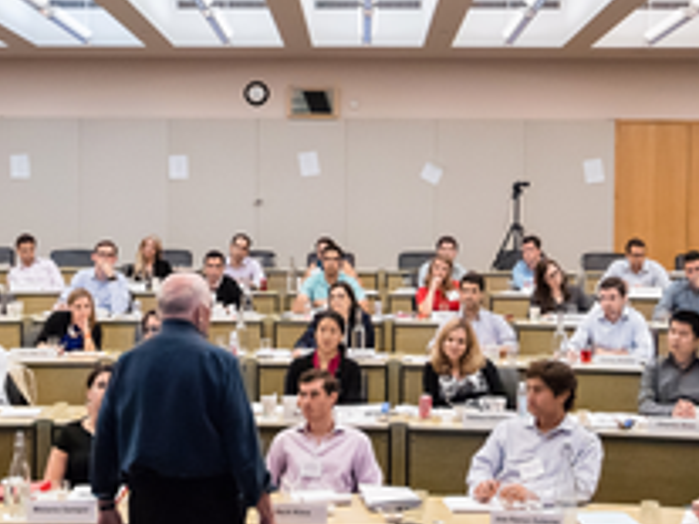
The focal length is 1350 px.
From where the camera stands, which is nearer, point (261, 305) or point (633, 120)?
point (261, 305)

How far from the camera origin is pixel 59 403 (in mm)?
6344

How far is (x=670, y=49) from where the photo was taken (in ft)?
42.9

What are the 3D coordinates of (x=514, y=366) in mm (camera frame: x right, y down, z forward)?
(831, 531, 6860)

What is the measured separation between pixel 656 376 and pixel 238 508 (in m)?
3.33

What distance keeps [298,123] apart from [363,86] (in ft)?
2.60

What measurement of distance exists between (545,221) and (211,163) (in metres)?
3.68

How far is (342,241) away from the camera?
14863 mm

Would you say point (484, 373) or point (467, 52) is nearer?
point (484, 373)

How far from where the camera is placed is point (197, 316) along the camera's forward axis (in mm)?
3572

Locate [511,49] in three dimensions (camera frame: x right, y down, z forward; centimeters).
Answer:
(155, -204, 1314)

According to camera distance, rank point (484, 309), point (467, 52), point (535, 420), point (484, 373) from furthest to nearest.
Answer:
point (467, 52) → point (484, 309) → point (484, 373) → point (535, 420)

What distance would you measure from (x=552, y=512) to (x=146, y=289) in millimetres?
7646

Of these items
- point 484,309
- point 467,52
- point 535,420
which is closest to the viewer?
point 535,420

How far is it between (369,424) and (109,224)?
32.8 ft

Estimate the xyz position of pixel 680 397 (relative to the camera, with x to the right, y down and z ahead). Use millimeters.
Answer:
(1518, 624, 6276)

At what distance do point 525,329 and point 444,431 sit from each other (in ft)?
11.9

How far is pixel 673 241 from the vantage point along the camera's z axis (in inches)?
584

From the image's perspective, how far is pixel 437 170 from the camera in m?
14.7

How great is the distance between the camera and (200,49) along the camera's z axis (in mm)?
13242

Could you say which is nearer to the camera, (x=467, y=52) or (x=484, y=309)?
(x=484, y=309)

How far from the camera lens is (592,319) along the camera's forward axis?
8303mm

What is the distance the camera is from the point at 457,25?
11.6m
